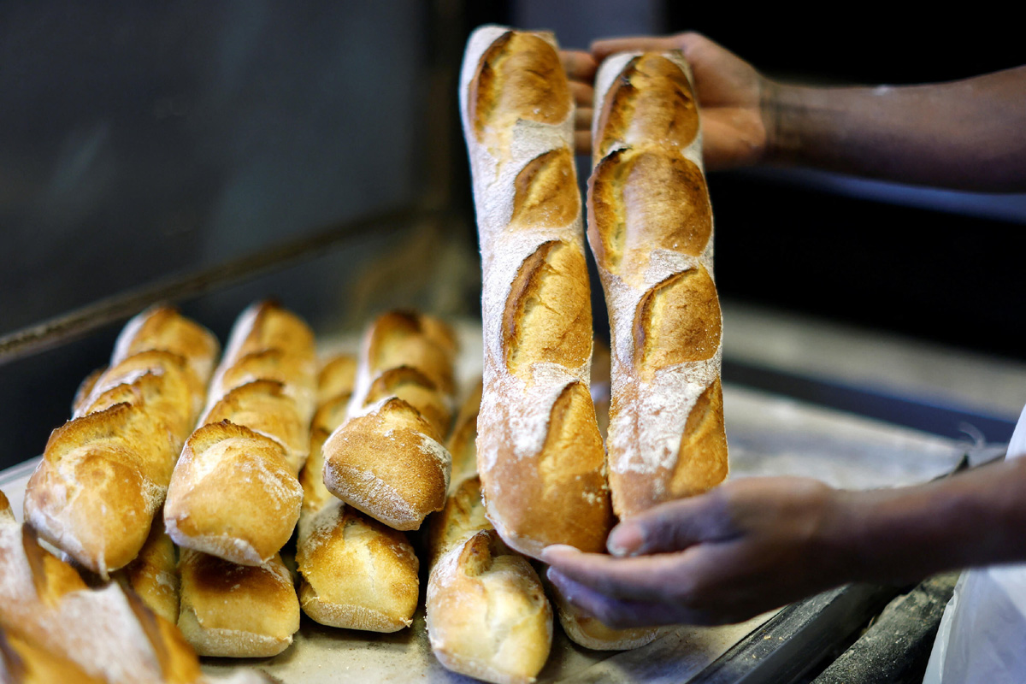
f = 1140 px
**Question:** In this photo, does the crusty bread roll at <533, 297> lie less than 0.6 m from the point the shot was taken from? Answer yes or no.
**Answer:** no

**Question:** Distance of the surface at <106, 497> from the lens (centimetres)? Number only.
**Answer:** 70.0

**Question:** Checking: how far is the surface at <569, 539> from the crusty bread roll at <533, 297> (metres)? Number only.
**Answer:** 0.175

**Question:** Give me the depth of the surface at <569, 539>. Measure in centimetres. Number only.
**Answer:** 68.3

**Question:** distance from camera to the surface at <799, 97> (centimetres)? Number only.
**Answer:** 99.0

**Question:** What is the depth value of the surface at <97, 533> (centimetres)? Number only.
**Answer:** 68.6

